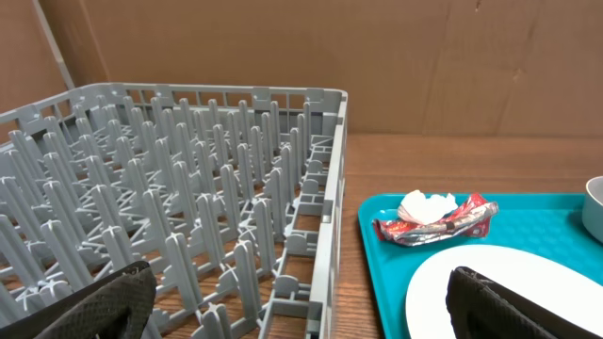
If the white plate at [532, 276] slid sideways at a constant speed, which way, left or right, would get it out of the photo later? left
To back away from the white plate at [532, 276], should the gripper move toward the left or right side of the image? left
